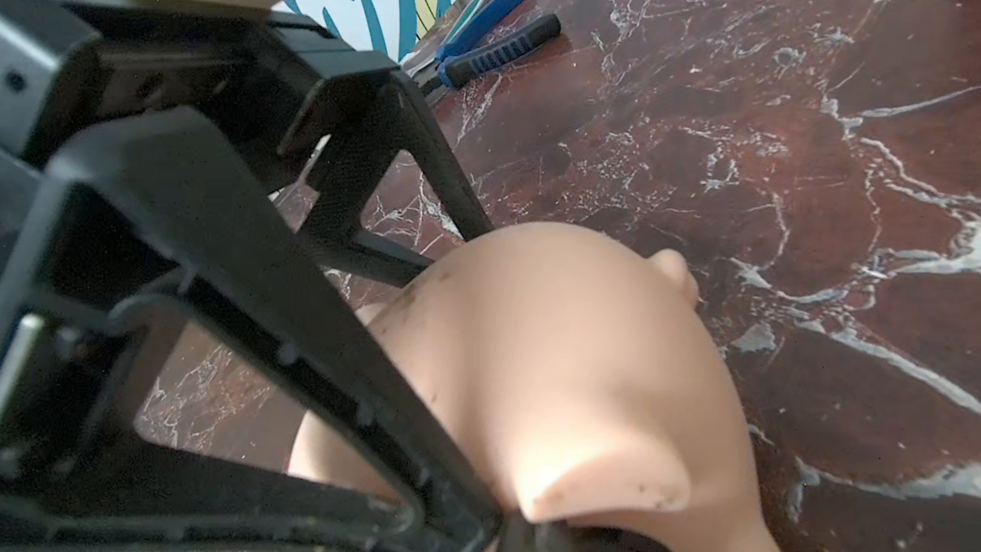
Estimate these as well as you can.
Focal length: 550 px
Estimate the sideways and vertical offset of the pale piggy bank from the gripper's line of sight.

About 2mm right and 21mm up.

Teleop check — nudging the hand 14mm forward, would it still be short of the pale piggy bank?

Yes

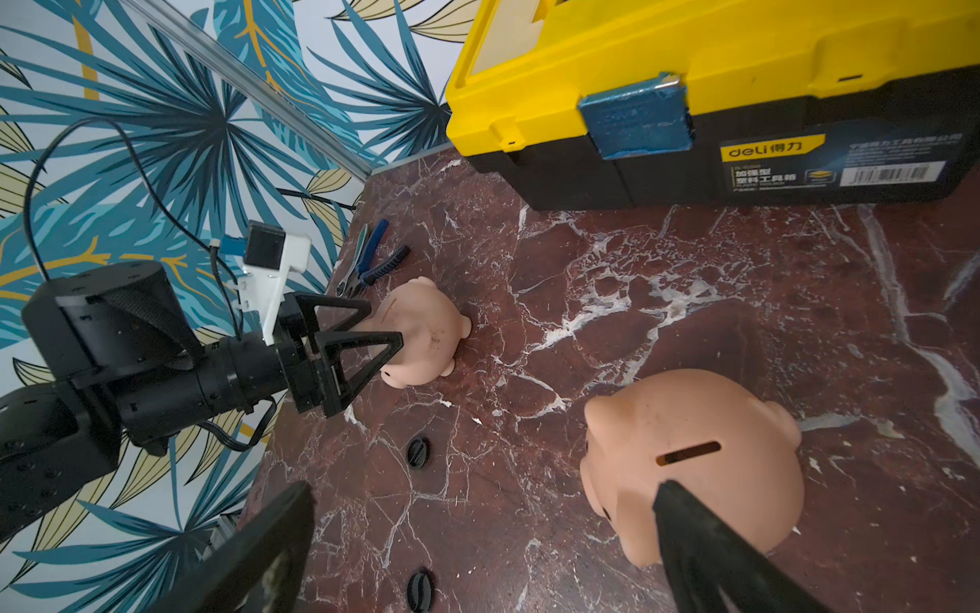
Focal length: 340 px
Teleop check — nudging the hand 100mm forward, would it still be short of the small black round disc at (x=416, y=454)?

Yes

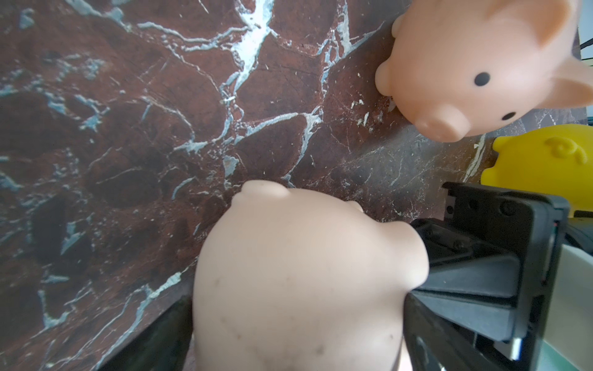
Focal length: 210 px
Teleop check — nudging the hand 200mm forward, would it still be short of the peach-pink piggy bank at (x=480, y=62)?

No

